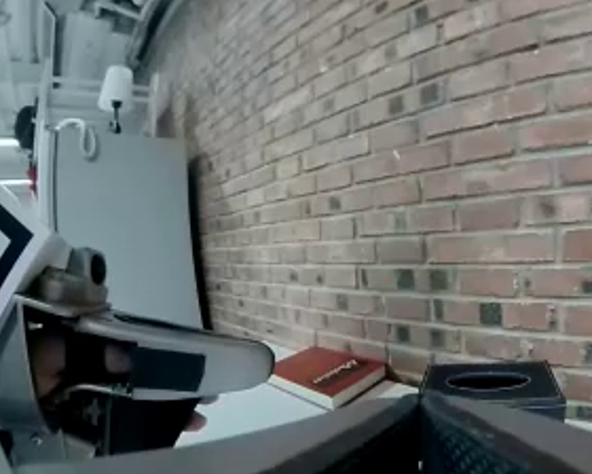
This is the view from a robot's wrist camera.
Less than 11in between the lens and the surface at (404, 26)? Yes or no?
No.
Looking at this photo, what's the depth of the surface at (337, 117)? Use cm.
70.9cm, roughly.
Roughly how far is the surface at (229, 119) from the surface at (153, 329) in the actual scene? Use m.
I get 1.086m.
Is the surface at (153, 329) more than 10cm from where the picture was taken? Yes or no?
Yes.
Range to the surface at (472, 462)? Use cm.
The depth is 6.6cm.
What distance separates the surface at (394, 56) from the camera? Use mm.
The depth is 568mm.
